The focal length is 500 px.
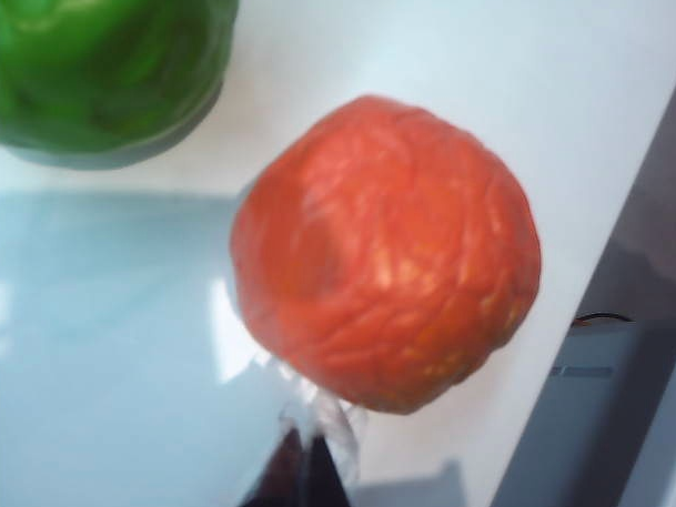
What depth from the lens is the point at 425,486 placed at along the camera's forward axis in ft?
0.525

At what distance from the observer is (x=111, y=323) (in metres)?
0.144

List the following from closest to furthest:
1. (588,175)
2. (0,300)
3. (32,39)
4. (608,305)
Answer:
1. (32,39)
2. (0,300)
3. (588,175)
4. (608,305)

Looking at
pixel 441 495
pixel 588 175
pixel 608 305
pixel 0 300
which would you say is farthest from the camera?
pixel 608 305

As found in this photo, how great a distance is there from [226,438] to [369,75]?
0.124 metres

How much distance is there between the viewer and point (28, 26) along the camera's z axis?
8.5 cm

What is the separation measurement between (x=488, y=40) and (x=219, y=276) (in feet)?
0.420

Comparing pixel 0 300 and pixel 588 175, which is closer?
pixel 0 300

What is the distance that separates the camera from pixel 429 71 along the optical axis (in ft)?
0.577

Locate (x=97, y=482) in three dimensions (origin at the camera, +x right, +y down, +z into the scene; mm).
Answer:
(-65, 62, 139)

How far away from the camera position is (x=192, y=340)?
0.487 feet

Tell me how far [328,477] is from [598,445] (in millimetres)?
377

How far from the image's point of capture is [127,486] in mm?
141

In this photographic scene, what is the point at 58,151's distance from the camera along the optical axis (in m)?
0.113

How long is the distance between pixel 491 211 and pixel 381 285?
0.027 metres

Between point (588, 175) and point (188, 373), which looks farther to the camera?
point (588, 175)

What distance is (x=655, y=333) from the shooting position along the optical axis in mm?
402

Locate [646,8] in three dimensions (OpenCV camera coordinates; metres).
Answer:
(0.127, -0.101, 0.203)

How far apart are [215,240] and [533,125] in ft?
0.396

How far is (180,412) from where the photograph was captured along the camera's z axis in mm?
146

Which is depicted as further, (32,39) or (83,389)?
(83,389)

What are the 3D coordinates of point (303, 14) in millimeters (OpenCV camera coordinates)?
(-11, -79, 167)

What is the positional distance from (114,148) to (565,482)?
0.408m
